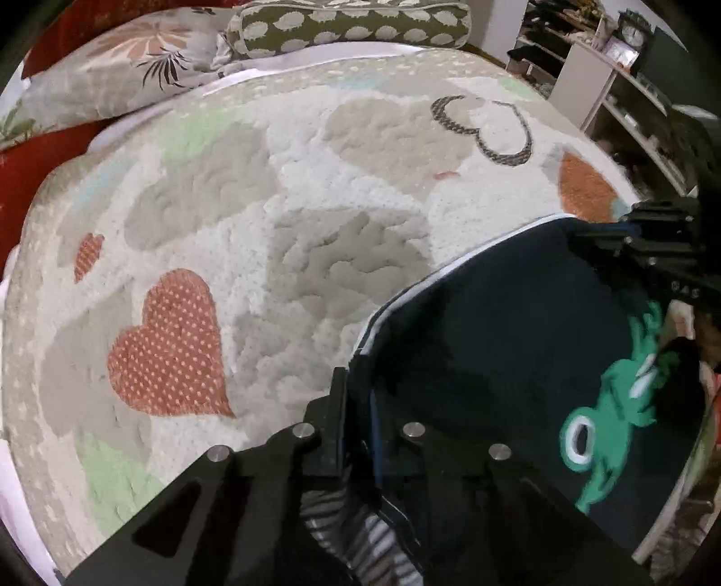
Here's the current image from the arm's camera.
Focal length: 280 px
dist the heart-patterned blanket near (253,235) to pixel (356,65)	28.3 centimeters
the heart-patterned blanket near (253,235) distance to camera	15.1 centimeters
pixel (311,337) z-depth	13.1 centimeters
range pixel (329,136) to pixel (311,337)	15.3 centimeters
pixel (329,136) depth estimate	18.4 centimeters
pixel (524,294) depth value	13.8 centimeters
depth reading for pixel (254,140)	18.0 centimeters
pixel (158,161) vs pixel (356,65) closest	pixel (158,161)
